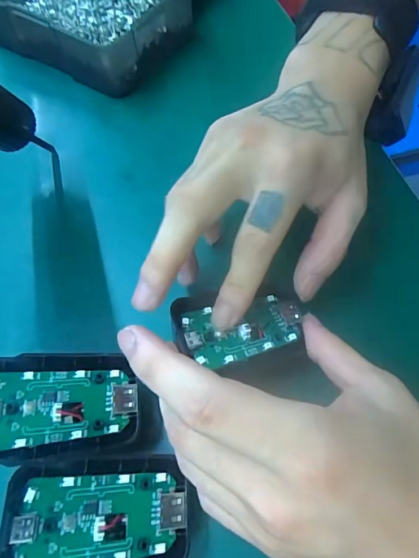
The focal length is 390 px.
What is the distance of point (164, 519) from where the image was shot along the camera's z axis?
174 mm

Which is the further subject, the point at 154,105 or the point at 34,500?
the point at 154,105

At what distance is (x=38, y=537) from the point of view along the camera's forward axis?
0.160m

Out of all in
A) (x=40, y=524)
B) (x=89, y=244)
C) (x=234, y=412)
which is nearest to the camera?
(x=234, y=412)

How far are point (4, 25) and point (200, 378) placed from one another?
350 mm

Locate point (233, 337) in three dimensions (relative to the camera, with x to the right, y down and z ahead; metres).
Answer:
(0.013, 0.028, 0.196)

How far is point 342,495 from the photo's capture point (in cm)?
12.6

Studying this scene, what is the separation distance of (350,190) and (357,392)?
0.101m

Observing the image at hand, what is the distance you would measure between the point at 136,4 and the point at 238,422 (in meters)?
0.346

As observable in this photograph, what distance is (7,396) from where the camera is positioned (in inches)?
7.26

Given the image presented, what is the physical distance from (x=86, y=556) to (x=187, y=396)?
0.083 meters

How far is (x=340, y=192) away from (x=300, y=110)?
47 mm

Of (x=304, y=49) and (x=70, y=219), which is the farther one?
(x=70, y=219)

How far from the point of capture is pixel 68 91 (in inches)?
12.95

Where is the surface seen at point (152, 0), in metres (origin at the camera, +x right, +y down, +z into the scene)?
(-0.048, -0.241, 0.324)

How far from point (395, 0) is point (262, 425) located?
232 mm

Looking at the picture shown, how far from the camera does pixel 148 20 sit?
0.992 feet

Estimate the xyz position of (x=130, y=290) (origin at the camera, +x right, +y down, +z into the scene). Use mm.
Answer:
(-48, 6, 245)

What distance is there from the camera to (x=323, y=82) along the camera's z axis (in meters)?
0.204

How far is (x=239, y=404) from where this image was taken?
0.132m

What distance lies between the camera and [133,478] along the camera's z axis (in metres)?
0.178

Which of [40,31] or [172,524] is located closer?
[172,524]

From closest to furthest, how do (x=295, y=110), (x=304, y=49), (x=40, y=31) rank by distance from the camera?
(x=295, y=110) → (x=304, y=49) → (x=40, y=31)
